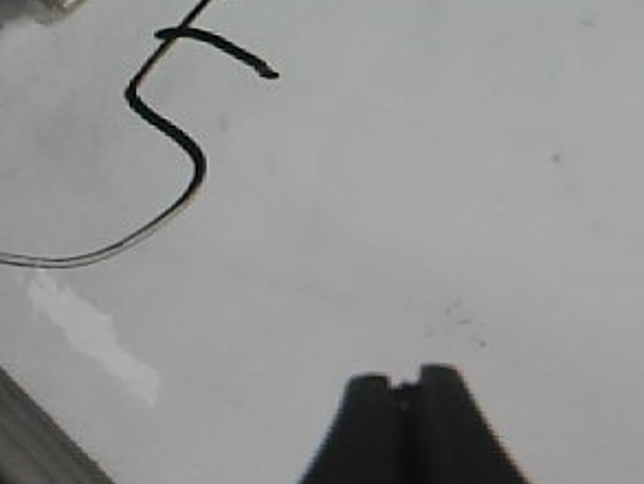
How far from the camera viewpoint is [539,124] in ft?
0.958

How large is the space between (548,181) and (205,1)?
129 mm

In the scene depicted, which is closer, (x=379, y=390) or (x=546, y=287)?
(x=379, y=390)

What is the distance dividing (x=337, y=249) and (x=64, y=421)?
0.088 meters

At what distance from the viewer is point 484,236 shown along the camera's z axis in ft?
0.942

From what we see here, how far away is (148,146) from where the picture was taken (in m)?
0.332

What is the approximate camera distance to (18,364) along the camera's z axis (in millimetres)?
319

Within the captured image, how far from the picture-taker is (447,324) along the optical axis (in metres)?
0.284

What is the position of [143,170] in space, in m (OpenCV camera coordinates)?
(-0.053, -0.022, 0.329)

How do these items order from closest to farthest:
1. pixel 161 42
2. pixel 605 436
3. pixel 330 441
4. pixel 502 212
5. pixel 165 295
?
pixel 330 441
pixel 605 436
pixel 502 212
pixel 165 295
pixel 161 42

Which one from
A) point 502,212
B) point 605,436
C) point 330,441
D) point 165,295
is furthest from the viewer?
point 165,295

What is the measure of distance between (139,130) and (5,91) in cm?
5.3

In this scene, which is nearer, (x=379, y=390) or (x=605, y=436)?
(x=379, y=390)

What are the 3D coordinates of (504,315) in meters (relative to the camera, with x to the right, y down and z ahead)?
(0.047, 0.019, 0.279)

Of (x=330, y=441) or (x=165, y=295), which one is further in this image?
(x=165, y=295)

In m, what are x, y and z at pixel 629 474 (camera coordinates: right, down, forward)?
(0.074, 0.055, 0.257)

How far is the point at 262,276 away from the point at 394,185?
4.5cm

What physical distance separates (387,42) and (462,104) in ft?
0.106

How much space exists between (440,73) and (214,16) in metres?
0.079

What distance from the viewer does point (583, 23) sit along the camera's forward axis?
11.71 inches

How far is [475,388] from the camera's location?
0.907 feet

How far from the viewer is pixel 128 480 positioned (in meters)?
0.299

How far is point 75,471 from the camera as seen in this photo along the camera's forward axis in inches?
11.85
